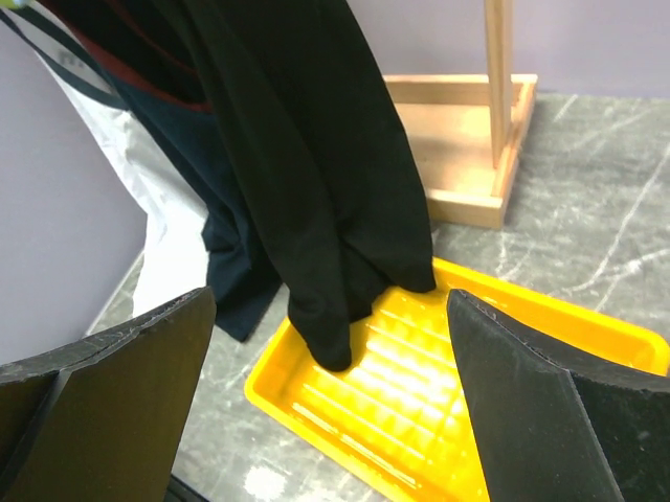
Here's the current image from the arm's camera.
From the surface at 394,242, how far is the surface at 103,457 in inches? Just the number.
17.3

Does the surface at 329,482 lie farther from the camera than the surface at 245,418? True or false?
False

Compute the norm of the vector from the surface at 329,482 to the surface at 624,231. (Unit: inches) Just the number.
17.9

what's the real distance the surface at 19,209 to the surface at 245,418
(Unit: inches) Just the number.
18.3

Does the surface at 103,457 or the surface at 624,231 sit farther from the camera?
surface at 624,231

What's the depth of the surface at 19,209 in this frame in inches? Just the number.
24.1

Please report the distance between the lens and the surface at 93,177. (Unit: inches) Just the number.
27.2

